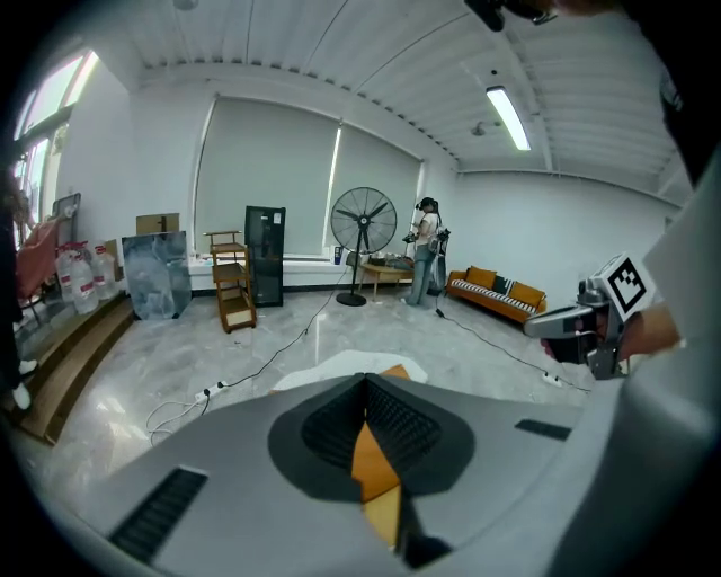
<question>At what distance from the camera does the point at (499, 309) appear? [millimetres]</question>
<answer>2277</answer>
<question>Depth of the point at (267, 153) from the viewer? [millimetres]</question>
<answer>1672</answer>
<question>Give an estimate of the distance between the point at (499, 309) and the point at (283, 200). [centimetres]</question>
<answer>360.5</answer>
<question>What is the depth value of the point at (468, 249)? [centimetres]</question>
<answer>320.1</answer>
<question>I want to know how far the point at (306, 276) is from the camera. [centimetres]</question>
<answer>234.4</answer>
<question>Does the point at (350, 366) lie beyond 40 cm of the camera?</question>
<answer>yes</answer>
